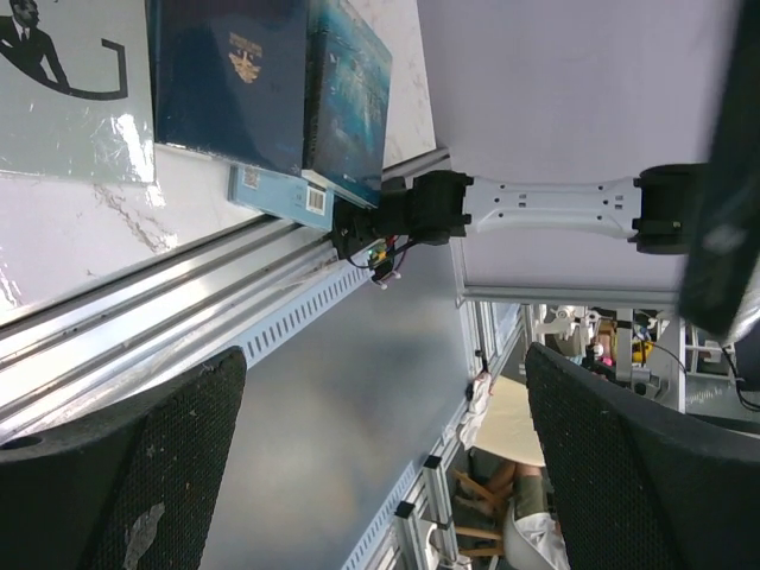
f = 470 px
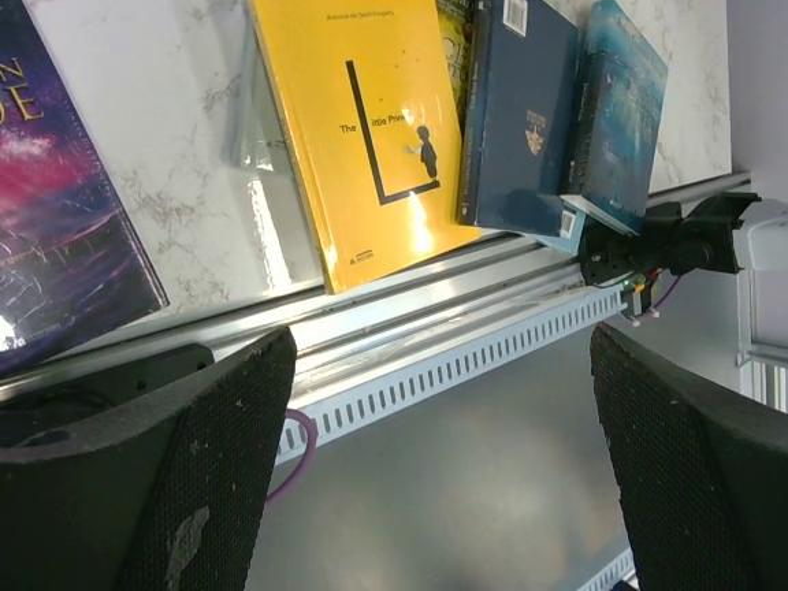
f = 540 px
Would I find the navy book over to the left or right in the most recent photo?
Right.

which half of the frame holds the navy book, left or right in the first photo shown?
Left.

